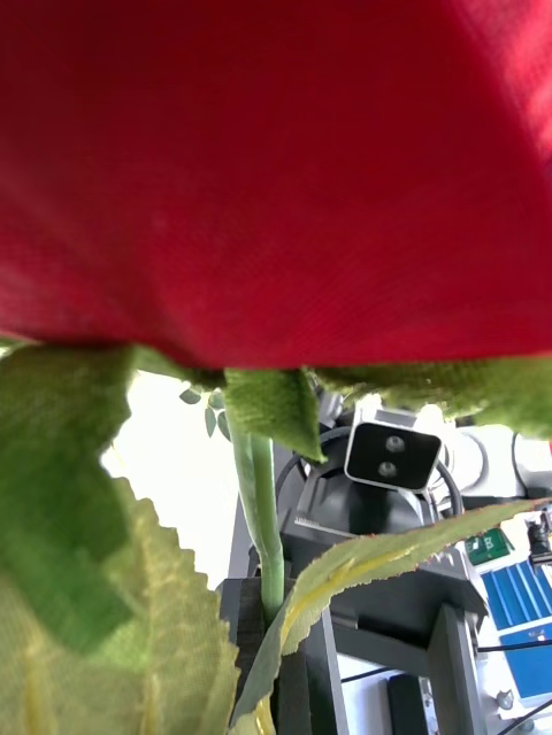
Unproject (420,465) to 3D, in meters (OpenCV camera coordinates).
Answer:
(0.067, 0.045, 0.205)

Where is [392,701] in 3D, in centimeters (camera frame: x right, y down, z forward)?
(61.2, 171.6, 228.8)

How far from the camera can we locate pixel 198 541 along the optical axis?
0.564m

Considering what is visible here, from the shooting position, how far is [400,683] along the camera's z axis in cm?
232.3

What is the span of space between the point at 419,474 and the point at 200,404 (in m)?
0.552

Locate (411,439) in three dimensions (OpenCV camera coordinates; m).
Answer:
(0.061, 0.032, 0.199)

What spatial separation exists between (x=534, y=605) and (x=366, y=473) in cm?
461.3

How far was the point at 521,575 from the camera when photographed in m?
4.107

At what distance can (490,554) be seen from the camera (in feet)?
14.104

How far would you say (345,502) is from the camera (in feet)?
0.784

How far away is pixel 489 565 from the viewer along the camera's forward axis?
4268 mm

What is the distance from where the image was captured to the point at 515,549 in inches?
166.11

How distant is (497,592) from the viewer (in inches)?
163.67

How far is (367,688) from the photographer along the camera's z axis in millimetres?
2182
